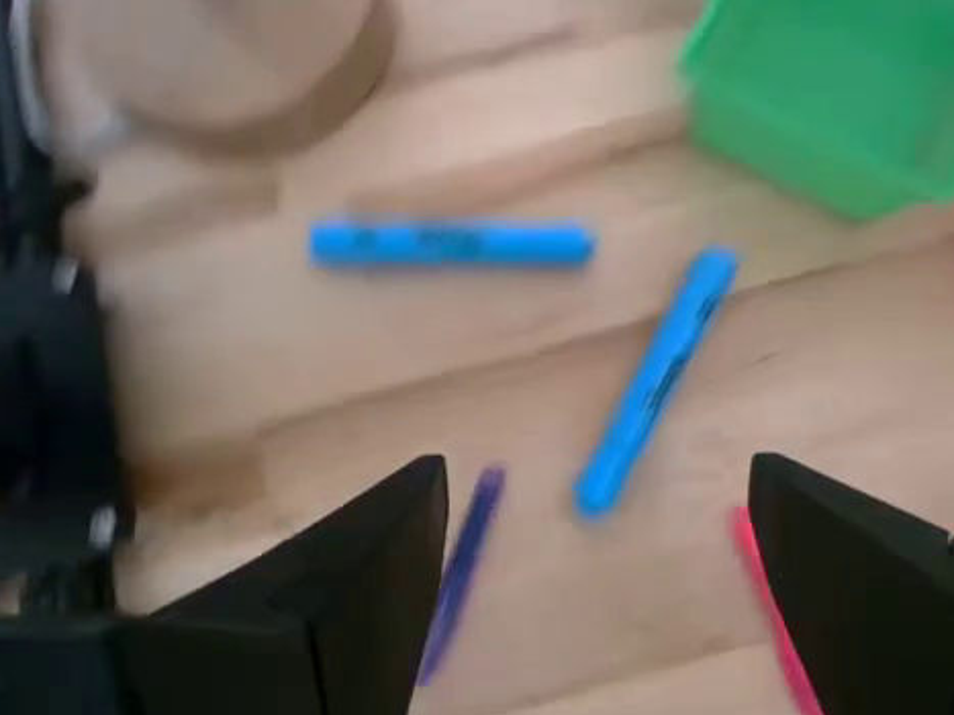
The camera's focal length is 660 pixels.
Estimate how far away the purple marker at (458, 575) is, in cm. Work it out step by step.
Real size ~ 9.2 cm
Edges: (422, 684), (495, 465)
Size in pixels = sqrt((495 - 422)**2 + (684 - 465)**2) = 231 px
Depth = focal length * real size / size in pixels = 660 * 9.2 / 231 = 26.3 cm
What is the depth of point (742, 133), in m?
0.268
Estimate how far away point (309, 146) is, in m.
0.307
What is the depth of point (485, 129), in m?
0.307
